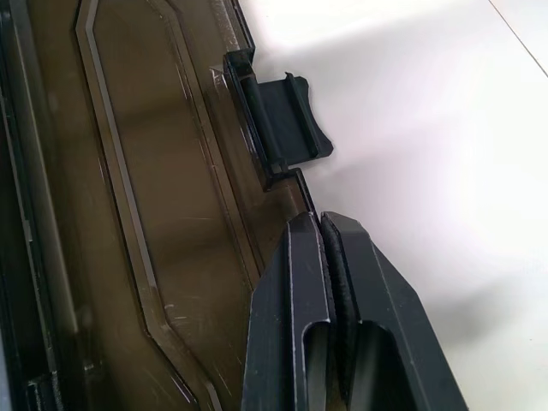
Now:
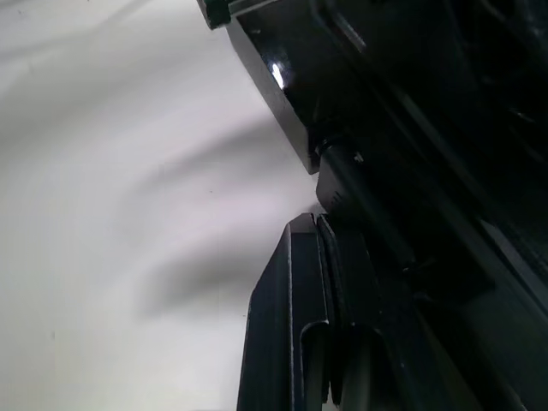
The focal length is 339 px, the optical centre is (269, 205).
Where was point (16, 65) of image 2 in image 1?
out of view
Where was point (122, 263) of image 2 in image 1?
out of view
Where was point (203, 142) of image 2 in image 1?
out of view
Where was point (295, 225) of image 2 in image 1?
on the gripper
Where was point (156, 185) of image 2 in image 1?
out of view
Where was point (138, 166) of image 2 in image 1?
out of view
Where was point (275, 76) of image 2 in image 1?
out of view
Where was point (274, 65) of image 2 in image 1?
out of view
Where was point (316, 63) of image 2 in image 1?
out of view
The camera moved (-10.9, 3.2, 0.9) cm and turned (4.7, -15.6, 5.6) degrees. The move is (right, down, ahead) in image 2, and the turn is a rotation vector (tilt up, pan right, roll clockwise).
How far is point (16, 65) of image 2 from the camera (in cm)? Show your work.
Match in image 1: out of view, so can't triangulate
Depth by eye ≈ 14.9 cm
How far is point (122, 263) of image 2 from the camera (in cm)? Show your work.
Match in image 1: out of view, so can't triangulate
Depth by eye ≈ 10.7 cm
